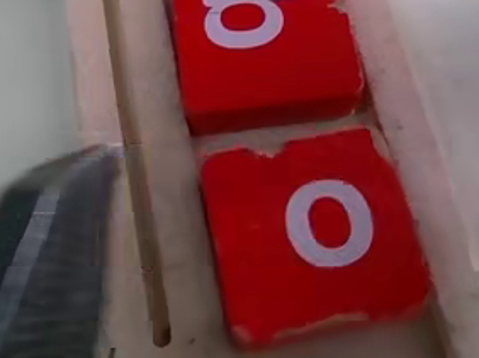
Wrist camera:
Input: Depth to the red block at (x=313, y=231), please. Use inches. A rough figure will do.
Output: about 4 in
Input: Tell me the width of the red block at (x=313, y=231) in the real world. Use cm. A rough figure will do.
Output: about 3 cm
